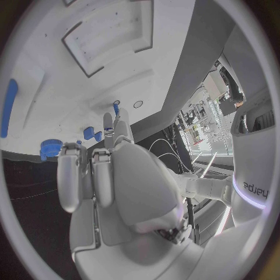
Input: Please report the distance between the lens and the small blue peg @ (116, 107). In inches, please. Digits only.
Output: 4.9
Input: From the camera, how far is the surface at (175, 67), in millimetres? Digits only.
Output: 114
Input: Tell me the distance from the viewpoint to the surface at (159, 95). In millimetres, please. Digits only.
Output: 182
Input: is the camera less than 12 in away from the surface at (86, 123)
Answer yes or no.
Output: Yes
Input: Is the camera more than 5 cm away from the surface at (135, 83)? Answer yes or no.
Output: Yes
